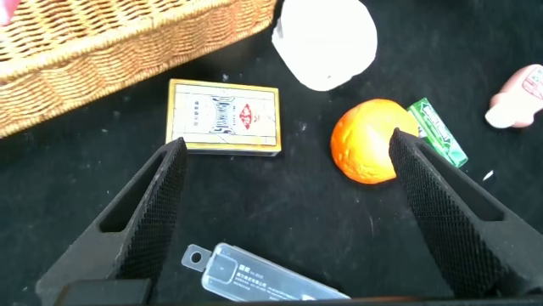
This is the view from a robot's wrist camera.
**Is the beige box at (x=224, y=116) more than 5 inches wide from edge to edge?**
Nope.

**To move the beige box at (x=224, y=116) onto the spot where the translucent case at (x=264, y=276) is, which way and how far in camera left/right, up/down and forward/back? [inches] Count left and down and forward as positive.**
[-1.4, 5.0, -0.9]

